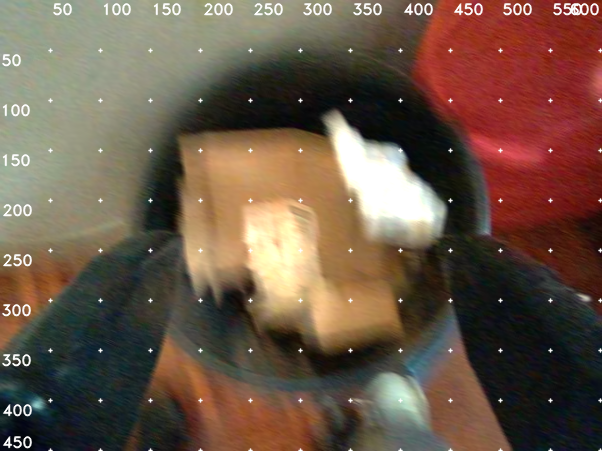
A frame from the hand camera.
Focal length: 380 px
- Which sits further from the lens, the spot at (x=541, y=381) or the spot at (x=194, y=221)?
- Of the spot at (x=194, y=221) and the spot at (x=541, y=381), the more remote from the camera is the spot at (x=194, y=221).
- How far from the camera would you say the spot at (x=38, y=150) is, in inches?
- The spot at (x=38, y=150) sits 16.3 in from the camera.
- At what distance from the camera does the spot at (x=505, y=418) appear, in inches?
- The z-distance from the camera to the spot at (x=505, y=418) is 2.9 in.
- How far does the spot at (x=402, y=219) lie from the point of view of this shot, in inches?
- Along the camera's viewing axis, the spot at (x=402, y=219) is 13.3 in out.
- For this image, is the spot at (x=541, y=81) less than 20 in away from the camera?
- Yes.
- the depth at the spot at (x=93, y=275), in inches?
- As far as I can tell, the spot at (x=93, y=275) is 2.8 in from the camera.
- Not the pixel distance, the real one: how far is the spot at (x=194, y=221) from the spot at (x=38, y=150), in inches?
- The distance from the spot at (x=194, y=221) to the spot at (x=38, y=150) is 7.7 in.
